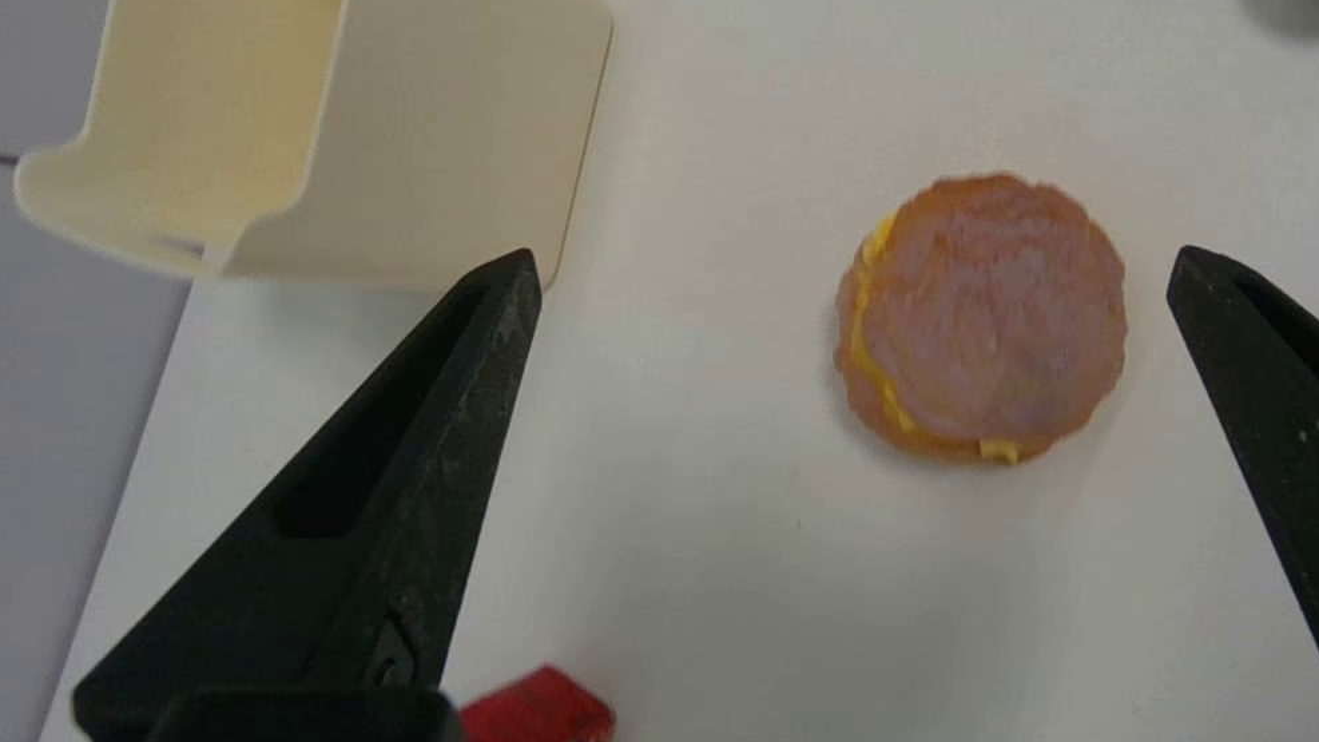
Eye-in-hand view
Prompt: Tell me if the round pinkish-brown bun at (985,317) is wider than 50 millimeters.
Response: Yes.

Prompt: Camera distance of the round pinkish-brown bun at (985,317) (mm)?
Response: 198

